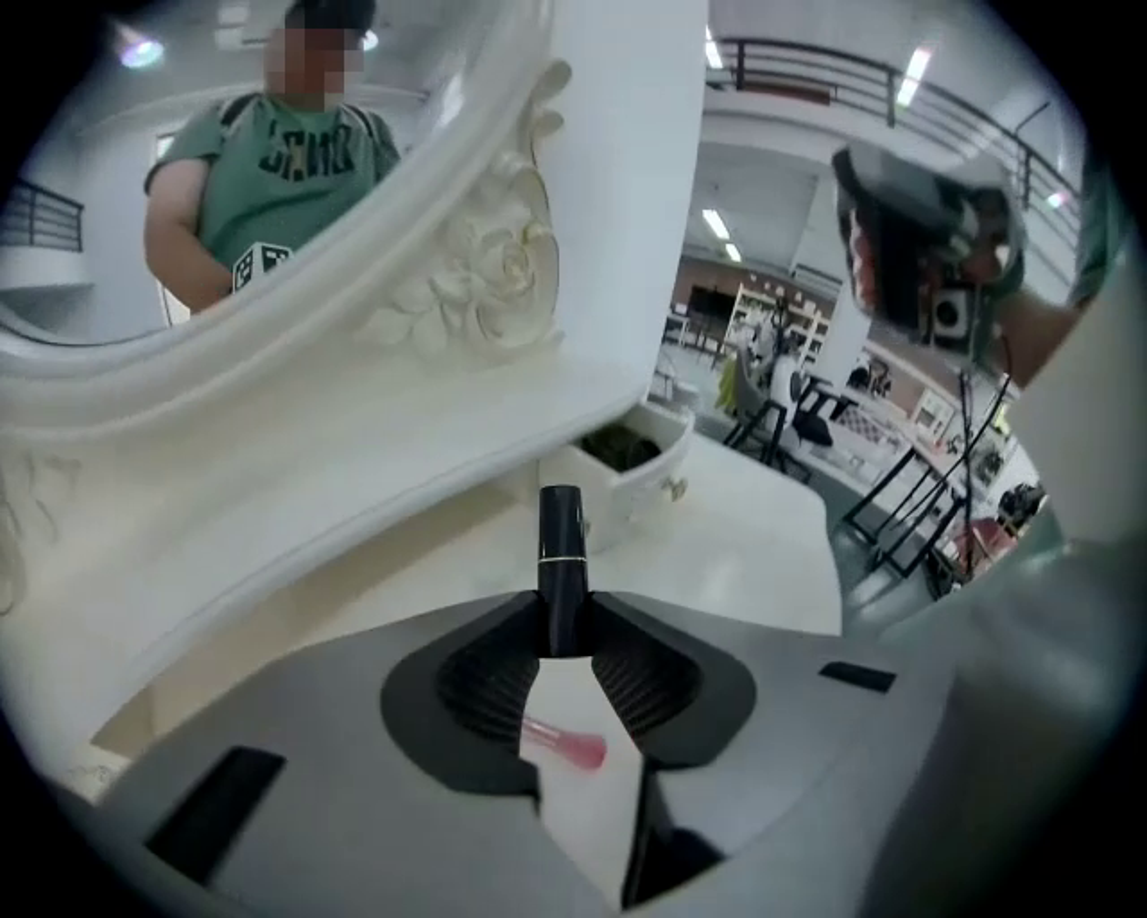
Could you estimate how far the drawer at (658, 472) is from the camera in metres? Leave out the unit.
0.208
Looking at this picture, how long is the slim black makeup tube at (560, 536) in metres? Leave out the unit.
0.073
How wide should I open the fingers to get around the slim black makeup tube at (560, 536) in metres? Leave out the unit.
0.020
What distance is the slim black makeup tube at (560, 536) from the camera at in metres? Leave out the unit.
0.112
